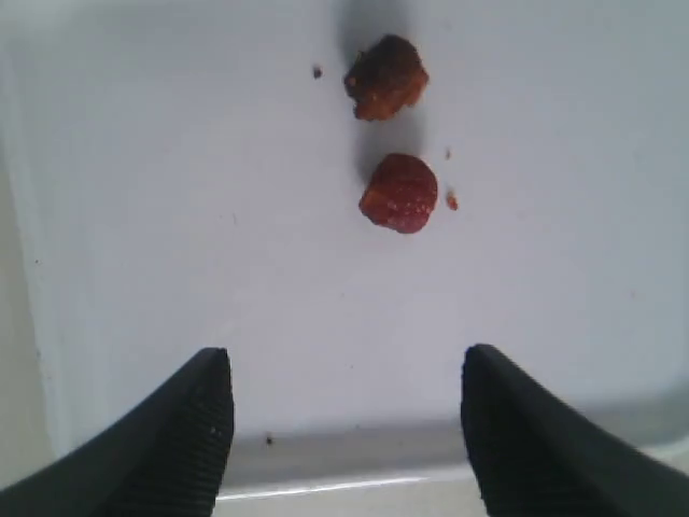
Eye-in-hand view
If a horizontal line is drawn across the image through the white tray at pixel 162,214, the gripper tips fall below it.
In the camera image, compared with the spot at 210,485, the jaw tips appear higher.
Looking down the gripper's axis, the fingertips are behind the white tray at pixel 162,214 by 8 centimetres.
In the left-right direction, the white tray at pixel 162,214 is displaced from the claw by 7 centimetres left.
